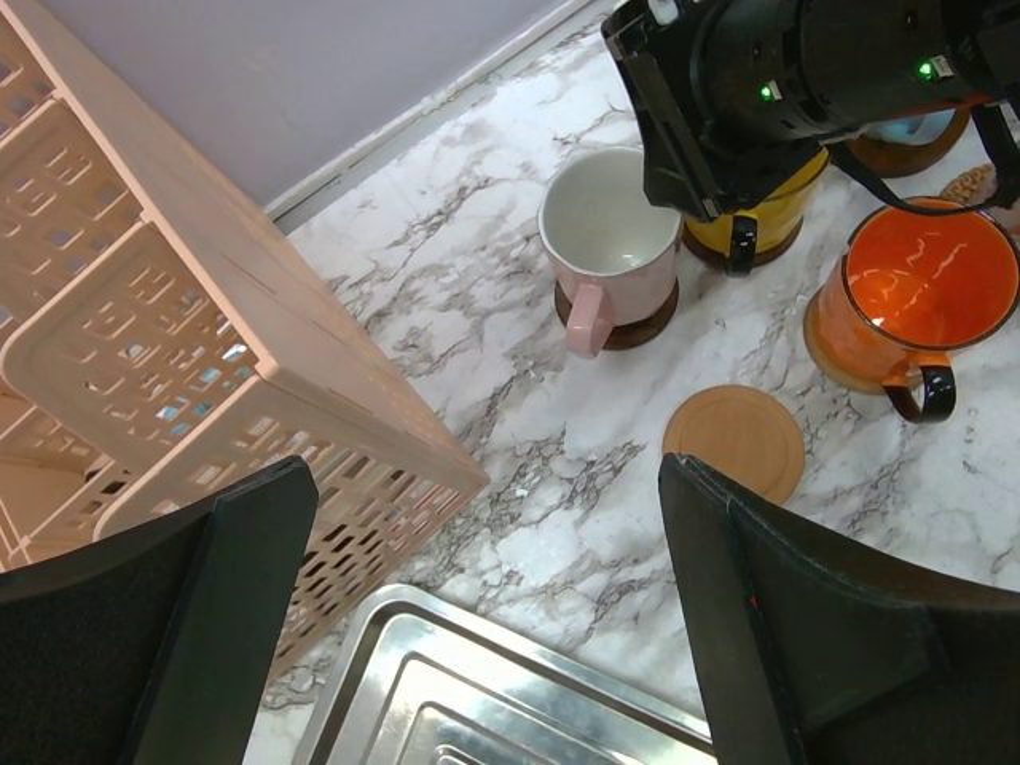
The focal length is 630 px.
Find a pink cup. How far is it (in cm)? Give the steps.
Location: (611, 243)
Edges: (593, 154), (634, 323)
Apparent span = sqrt((634 - 593)^2 + (323 - 154)^2) = 174 px
True span: about 10.9 cm
Depth = focal length * true span / apparent span = 630 * 10.9 / 174 = 39.5 cm
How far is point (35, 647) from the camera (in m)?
0.06
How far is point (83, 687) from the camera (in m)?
0.07
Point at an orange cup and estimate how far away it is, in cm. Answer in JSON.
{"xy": [921, 287], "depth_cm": 40.1}
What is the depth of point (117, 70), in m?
0.41
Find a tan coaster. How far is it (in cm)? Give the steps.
Location: (730, 426)
Edges: (681, 408), (804, 464)
Apparent span = sqrt((804 - 681)^2 + (464 - 408)^2) = 135 px
True span: about 8.6 cm
Depth = focal length * true span / apparent span = 630 * 8.6 / 135 = 40.1 cm
